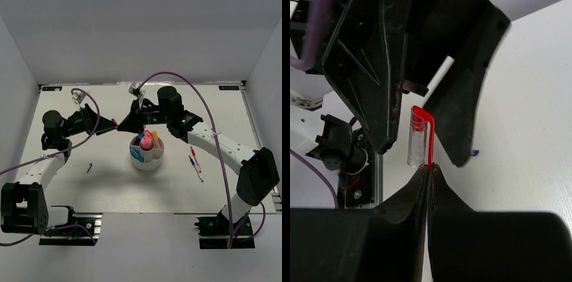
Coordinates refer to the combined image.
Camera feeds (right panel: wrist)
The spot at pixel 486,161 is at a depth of 43cm.
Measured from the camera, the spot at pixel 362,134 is 59cm away.
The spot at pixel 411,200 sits 9cm from the camera.
